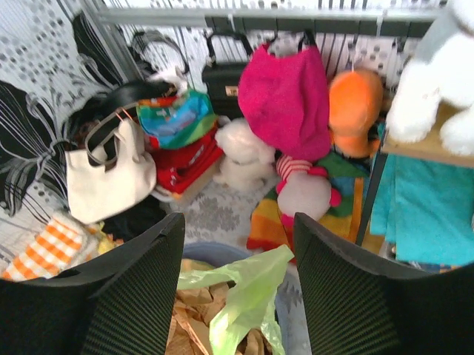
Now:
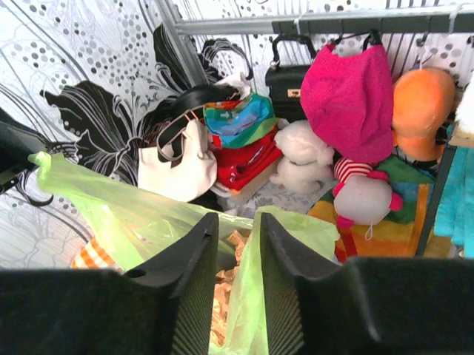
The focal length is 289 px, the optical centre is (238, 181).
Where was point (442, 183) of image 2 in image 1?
[376, 184]
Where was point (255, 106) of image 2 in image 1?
[193, 103]
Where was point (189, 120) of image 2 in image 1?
[122, 119]
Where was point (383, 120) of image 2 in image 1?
[320, 121]
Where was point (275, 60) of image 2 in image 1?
[210, 55]
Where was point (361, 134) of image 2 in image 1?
[300, 135]
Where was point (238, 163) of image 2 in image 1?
[179, 164]
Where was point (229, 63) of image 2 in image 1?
[163, 56]
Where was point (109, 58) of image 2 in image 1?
[17, 50]
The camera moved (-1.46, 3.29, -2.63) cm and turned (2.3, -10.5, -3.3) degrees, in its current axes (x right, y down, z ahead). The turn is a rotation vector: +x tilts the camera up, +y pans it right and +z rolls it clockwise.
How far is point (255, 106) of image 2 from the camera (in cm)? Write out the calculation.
Match in image 1: (193, 103)
Lens distortion: small
With the camera's turn undone = (193, 103) rotated by (-2.3, 10.5, 3.3) degrees = (251, 115)
Parallax in y = 115 - 106 = 9 px, too small to triangulate
Estimated depth ~ 84.4 cm
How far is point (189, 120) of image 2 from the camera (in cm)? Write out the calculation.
Match in image 1: (122, 119)
Lens distortion: small
With the camera's turn undone = (122, 119) rotated by (-2.3, 10.5, 3.3) degrees = (184, 129)
Parallax in y = 129 - 120 = 9 px, too small to triangulate
Estimated depth ~ 82.1 cm
